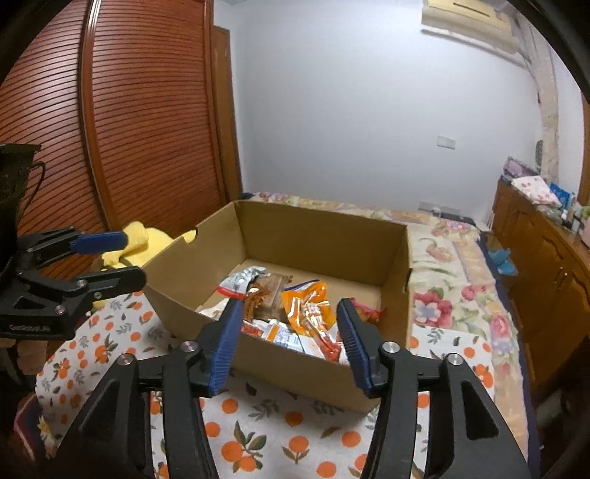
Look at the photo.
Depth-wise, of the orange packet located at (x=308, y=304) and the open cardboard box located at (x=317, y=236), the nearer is the orange packet.
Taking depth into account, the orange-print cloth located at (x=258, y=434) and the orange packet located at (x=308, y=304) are 7 in apart.
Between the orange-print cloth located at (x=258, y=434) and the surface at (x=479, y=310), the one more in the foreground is the orange-print cloth located at (x=258, y=434).
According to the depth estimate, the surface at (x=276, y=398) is 9 in from the camera.
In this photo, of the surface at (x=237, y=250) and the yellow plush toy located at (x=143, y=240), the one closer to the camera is the surface at (x=237, y=250).
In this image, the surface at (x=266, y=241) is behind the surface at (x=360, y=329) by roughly 13 in.
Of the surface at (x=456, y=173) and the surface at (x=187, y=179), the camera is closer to the surface at (x=187, y=179).
